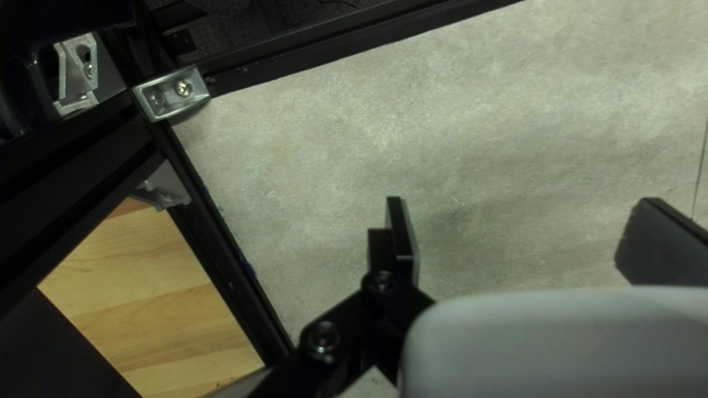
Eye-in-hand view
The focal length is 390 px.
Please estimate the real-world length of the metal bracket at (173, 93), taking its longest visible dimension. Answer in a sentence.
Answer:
It comes to about 3 cm.
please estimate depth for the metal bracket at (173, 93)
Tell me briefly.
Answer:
Roughly 21 cm.
